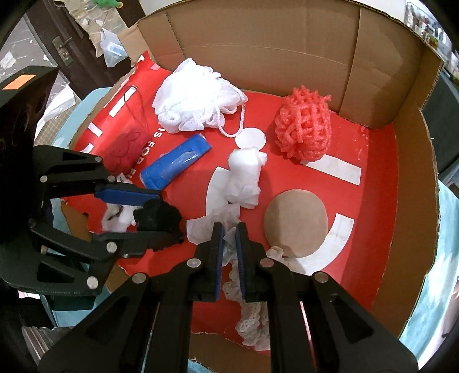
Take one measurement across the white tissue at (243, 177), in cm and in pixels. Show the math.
Real span ≈ 4.7 cm
Edges: (238, 203), (250, 148)
Apparent span = √((250 − 238)² + (203 − 148)²) = 56 px
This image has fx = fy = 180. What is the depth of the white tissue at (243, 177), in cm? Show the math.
Depth = focal length × real span / apparent span = 180 × 4.7 / 56 = 15.1 cm
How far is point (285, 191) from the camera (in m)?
0.150
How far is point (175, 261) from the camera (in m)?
0.140
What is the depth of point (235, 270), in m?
0.120
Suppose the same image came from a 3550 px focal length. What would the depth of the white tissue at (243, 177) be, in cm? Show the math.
Depth = focal length × real span / apparent span = 3550 × 4.7 / 56 = 297.9 cm
